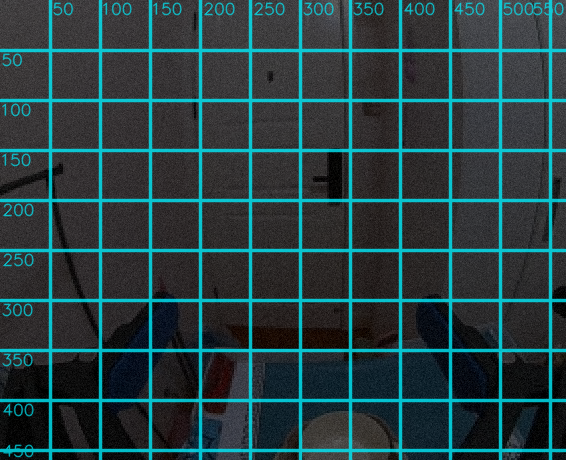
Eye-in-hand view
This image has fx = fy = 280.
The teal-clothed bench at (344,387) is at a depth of 19.4 in.
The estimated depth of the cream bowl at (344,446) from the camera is 13.4 in.
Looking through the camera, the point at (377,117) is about 50.0 in away.
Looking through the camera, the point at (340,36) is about 45.2 in away.
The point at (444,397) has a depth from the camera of 16.6 in.
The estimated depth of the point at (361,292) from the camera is 62.8 in.
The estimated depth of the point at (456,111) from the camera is 22.5 in.
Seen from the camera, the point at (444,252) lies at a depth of 26.9 in.
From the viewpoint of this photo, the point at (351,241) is 58.6 in away.
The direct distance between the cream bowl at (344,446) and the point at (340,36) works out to 60.7 in.
